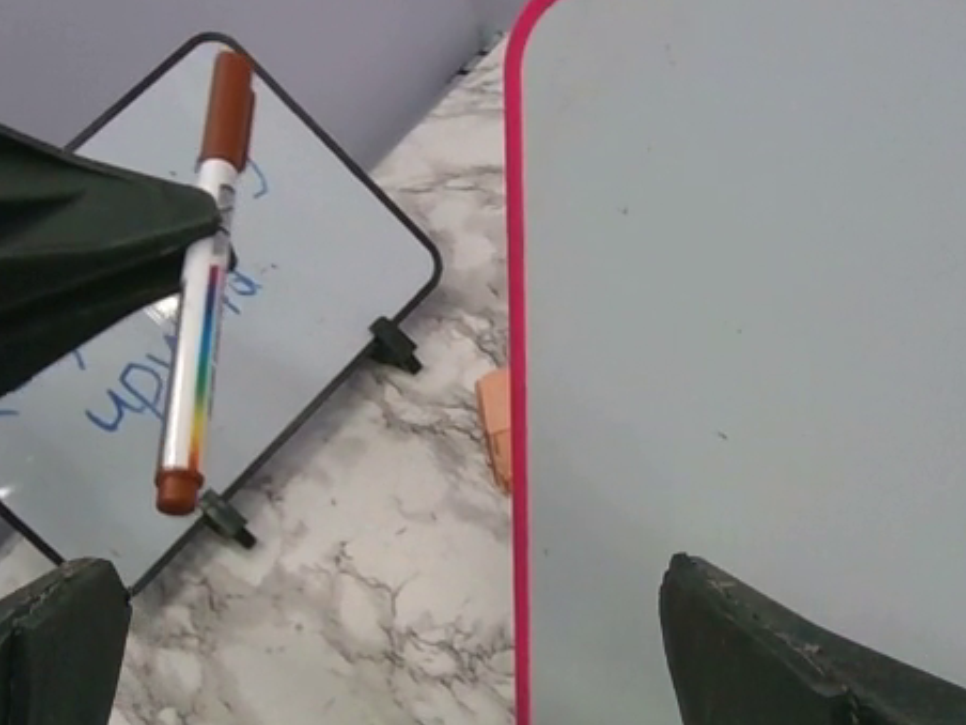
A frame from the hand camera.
With a tolerance of 0.02 metres, is the gripper pointed at the marker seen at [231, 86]? Reply YES or NO. Answer: NO
How much approach distance remains between the fingertips and the marker, in m? A rough figure will do. Answer: Along the gripper's pointing direction, the marker lies ahead of the fingertips by 0.16 metres.
